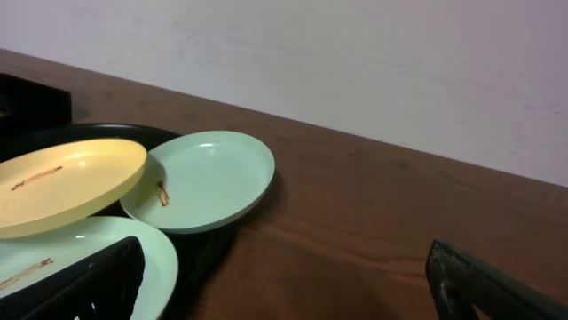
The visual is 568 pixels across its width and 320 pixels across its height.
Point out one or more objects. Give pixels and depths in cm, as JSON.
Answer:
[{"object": "pale wall", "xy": [356, 61], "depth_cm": 53.6}, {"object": "yellow plate", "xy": [61, 181], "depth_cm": 33.8}]

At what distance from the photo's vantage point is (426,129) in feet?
1.823

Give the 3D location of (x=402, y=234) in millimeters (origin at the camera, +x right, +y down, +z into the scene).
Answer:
(151, 94, 357)

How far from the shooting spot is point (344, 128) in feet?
1.976

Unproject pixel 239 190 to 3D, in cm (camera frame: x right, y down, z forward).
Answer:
(-5.2, 3.9, 35.4)

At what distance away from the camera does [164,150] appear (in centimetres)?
39.2

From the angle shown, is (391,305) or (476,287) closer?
(476,287)

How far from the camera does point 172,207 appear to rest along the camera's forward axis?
0.335 m

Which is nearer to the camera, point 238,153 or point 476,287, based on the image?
point 476,287

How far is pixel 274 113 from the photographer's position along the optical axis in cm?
63.2

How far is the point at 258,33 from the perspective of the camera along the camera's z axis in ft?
1.847

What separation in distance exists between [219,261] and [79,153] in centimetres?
24.4

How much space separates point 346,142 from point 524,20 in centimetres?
33.1

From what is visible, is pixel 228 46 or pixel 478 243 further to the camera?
pixel 228 46

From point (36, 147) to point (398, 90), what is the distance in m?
0.590

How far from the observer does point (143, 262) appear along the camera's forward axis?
0.324ft

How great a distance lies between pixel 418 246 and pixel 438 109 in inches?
11.92

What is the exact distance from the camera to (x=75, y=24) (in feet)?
2.208
